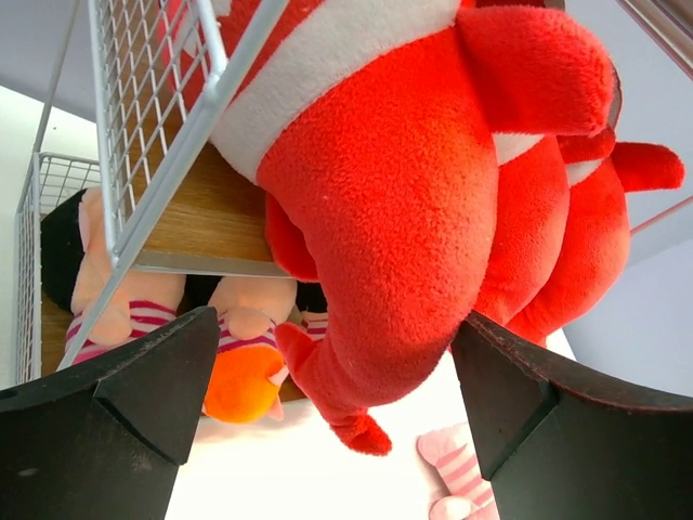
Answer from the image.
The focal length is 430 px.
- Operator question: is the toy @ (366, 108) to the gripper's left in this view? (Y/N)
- N.
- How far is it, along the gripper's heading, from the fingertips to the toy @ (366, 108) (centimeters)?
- 1.7 cm.
